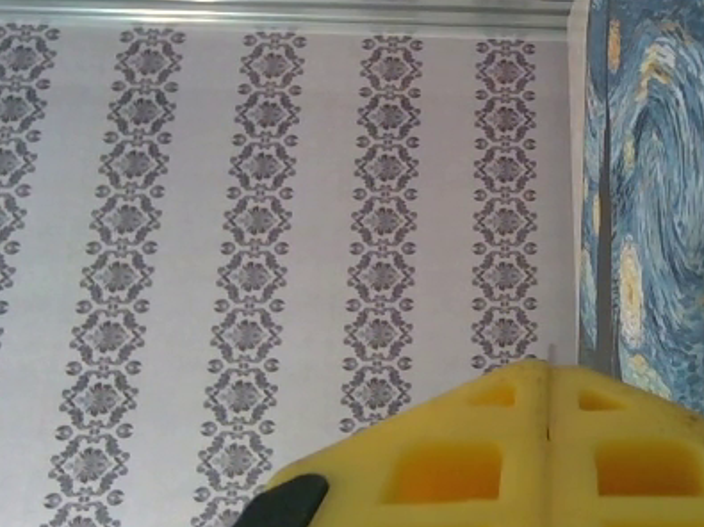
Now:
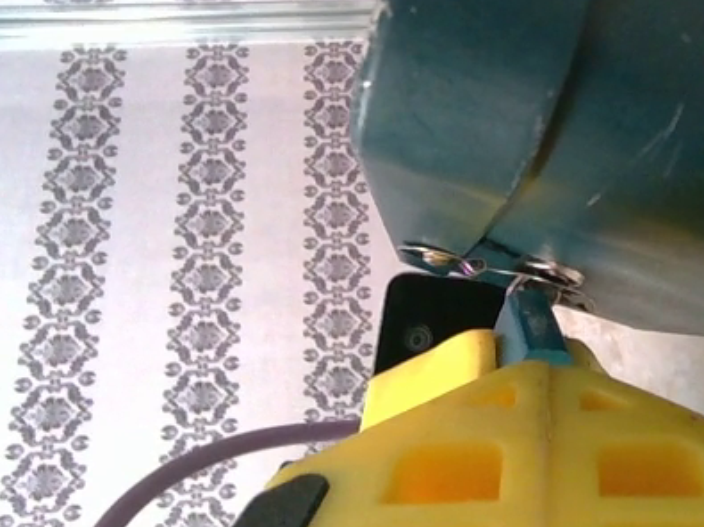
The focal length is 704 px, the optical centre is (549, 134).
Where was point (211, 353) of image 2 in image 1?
[252, 353]
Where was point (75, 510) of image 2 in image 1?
[118, 495]
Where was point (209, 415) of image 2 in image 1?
[247, 415]
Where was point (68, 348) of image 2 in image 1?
[117, 335]
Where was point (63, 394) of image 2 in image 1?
[110, 380]
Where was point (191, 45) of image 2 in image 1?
[249, 31]
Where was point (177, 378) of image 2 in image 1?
[219, 375]
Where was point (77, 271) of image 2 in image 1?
[128, 259]
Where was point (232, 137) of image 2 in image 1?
[284, 132]
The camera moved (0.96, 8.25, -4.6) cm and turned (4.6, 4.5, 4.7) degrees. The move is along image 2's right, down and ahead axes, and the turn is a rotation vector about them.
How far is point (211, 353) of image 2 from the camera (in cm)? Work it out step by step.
In image 1: (252, 353)
Lens distortion: small
With the camera's turn undone = (252, 353) rotated by (-4.6, -4.5, -4.7) degrees = (197, 454)
Shift in y = 454 - 353 = 101 px
Pixels from centre = 454 - 134 = 320 px
Depth = (focal length * move down - pixels from centre * move ahead) / shift = (704 * 8.25 - 320 * (-4.6)) / 101 = (5808 - (-1472)) / 101 = 7280 / 101 = 72.1 cm
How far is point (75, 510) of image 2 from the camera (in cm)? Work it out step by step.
In image 1: (118, 495)
Lens distortion: small
With the camera's turn undone = (118, 495) rotated by (-4.6, -4.5, -4.7) degrees = (51, 633)
Shift in y = 633 - 510 = 123 px
Pixels from centre = 633 - 134 = 499 px
Depth = (focal length * move down - pixels from centre * move ahead) / shift = (704 * 8.25 - 499 * (-4.6)) / 123 = (5808 - (-2295.4)) / 123 = 8103.4 / 123 = 65.9 cm
